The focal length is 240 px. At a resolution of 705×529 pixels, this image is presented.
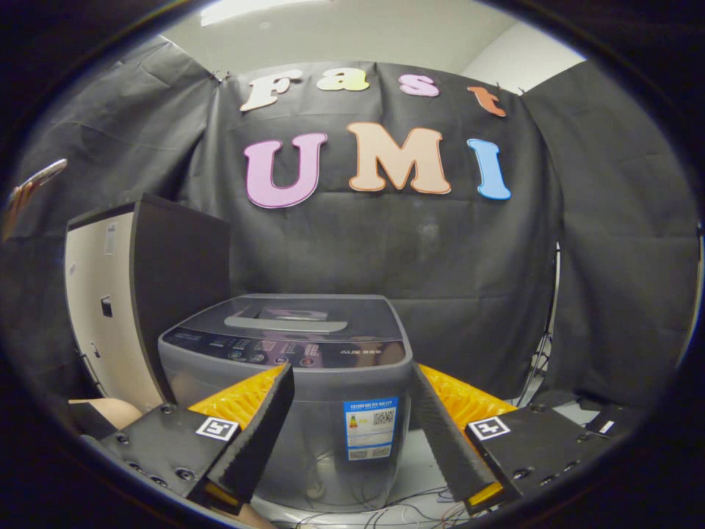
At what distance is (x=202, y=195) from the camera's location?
2.321 feet

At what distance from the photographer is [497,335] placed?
70.2 centimetres

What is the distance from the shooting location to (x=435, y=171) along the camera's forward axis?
68.3 centimetres

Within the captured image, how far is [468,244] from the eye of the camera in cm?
69.0

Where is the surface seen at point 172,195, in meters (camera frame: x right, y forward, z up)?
(-0.674, 0.684, 0.304)

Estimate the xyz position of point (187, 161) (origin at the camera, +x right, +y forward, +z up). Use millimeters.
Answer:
(-648, 697, 473)

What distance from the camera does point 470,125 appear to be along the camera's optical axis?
688 millimetres

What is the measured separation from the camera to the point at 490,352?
2.311 feet

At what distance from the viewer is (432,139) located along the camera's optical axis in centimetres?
68.1

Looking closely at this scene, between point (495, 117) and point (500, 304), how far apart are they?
88.6 cm

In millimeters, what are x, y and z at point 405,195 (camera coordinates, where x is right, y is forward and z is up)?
(158, 686, 241)

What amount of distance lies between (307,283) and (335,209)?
26.2 centimetres

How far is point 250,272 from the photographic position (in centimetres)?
69.9

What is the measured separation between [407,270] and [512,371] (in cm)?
67.6

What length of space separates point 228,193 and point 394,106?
2.220 feet

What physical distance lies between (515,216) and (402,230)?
1.389 ft

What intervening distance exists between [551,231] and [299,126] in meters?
1.078

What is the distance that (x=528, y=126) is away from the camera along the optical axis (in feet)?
2.312
